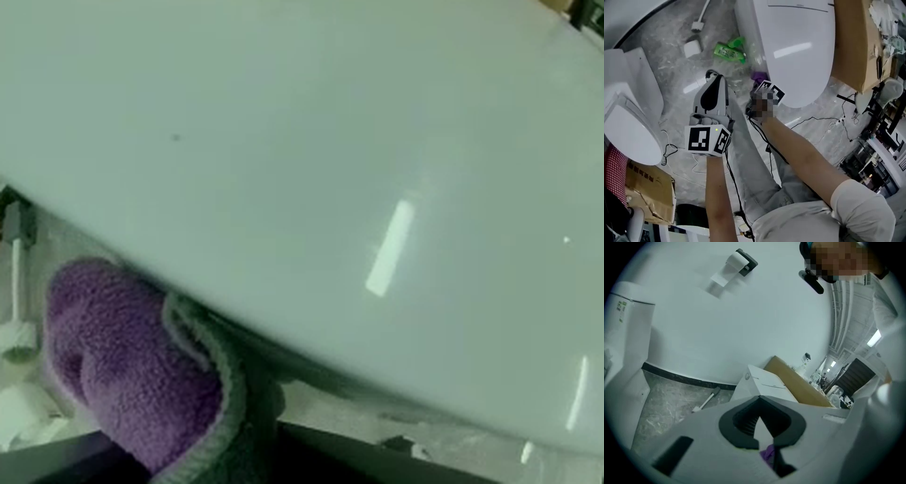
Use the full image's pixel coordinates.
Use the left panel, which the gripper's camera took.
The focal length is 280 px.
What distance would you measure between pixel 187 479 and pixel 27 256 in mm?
725

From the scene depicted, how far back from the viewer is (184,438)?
0.05 metres

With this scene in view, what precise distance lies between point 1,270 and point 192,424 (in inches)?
30.59

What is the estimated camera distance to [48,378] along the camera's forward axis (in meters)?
0.35

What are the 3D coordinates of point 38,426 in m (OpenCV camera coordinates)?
(-0.419, 0.302, 0.270)

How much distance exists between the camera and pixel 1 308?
391 millimetres

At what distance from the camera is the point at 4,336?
1.042 feet

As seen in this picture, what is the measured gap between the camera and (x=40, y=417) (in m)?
0.26

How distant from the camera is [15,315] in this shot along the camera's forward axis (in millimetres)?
358

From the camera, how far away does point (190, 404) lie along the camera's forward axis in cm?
5.6

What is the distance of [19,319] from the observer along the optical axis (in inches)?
14.20

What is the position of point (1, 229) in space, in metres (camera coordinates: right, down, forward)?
(-0.728, -0.066, 0.455)

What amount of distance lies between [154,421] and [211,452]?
1.6 centimetres
